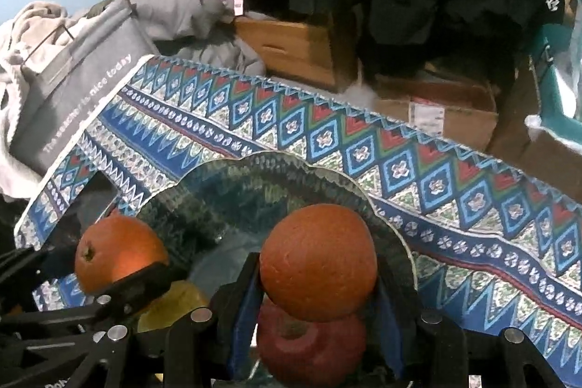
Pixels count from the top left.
Scanning this photo from top to bottom, which of the glossy orange-red round fruit at (319, 262) or the red apple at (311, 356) do you reach last? -> the red apple
If the robot collected items in top-down order as shown in the photo, which of the glossy orange-red round fruit at (319, 262) or the red apple would be collected later? -> the red apple
Which of the glossy orange-red round fruit at (319, 262) or the red apple could a straight wire from the camera reach only using the longer length? -> the red apple
